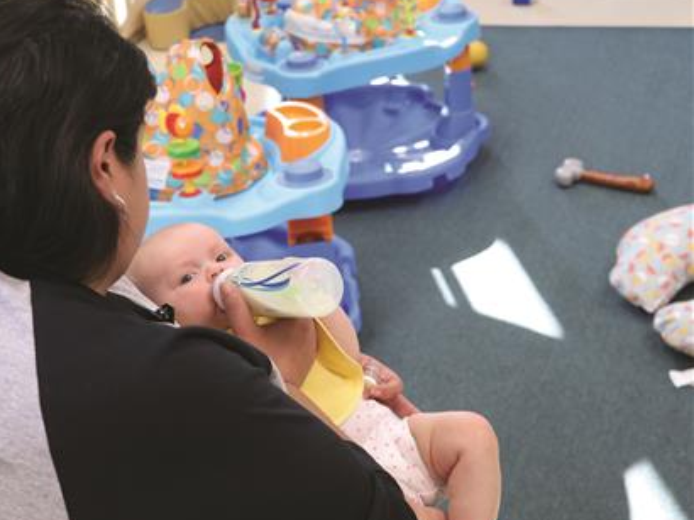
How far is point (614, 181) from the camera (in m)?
2.792
